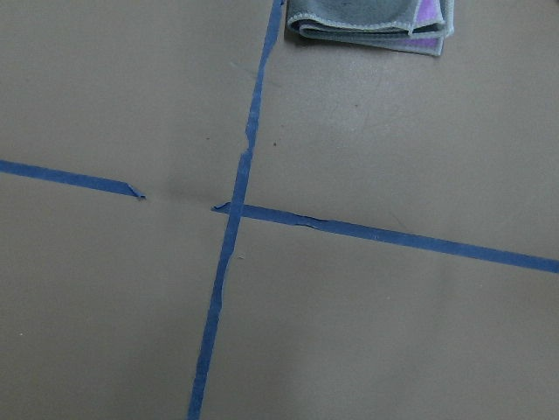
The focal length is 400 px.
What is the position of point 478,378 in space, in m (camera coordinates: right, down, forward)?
(0.149, 0.128, 0.305)

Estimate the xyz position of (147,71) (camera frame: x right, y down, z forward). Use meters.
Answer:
(-0.111, -0.114, 0.336)

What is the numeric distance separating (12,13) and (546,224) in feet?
1.561

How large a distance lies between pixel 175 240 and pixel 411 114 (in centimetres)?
21.5

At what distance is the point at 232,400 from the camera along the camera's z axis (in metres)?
0.306

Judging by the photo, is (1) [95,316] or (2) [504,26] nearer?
(1) [95,316]

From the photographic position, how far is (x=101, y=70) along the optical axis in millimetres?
337

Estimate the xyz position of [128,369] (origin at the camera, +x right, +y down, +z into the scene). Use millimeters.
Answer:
(-117, 123, 310)

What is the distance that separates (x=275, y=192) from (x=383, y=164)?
0.295 ft

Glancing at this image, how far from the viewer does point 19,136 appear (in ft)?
1.090

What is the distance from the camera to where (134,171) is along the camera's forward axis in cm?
32.7

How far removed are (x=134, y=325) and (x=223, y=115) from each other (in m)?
0.181

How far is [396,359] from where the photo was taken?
30.7 centimetres

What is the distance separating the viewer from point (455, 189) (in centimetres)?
32.1

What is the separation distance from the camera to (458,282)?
1.027 ft

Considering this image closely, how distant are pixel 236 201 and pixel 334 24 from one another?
0.525ft

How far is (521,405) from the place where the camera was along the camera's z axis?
30.2 cm

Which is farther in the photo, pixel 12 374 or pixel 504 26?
pixel 504 26

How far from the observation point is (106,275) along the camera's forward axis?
318 millimetres

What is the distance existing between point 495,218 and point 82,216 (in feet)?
1.077
